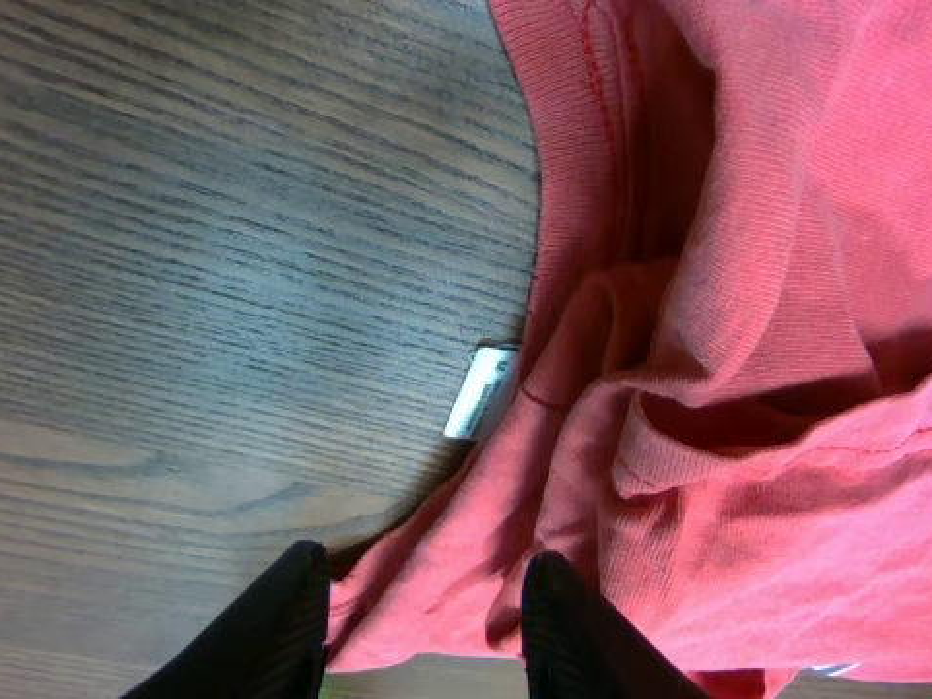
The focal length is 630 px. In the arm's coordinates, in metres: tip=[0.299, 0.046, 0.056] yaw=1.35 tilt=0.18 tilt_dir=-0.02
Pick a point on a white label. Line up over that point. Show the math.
White label: pixel (488, 389)
Where the gripper would land: (418, 327)
Offset right in the image ~ 0.018 m
Offset up in the image ~ -0.020 m
Image right, in the arm's axes = (cos(yaw), sin(yaw)) = (cos(1.35), sin(1.35)) = (0.219, 0.976)
Image up, in the arm's axes = (-sin(yaw), cos(yaw)) = (-0.976, 0.219)
Move = offset right * image right + offset up * image up = 0.018 * (0.219, 0.976) + (-0.020) * (-0.976, 0.219) = (0.023, 0.013) m
Target = tip + move = (0.299, 0.046) + (0.023, 0.013) = (0.322, 0.059) m
Distance to move = sqrt(0.023**2 + 0.013**2) = 0.026 m
Already lined up (within 0.02 m)? 0.026 >= 0.02, so no
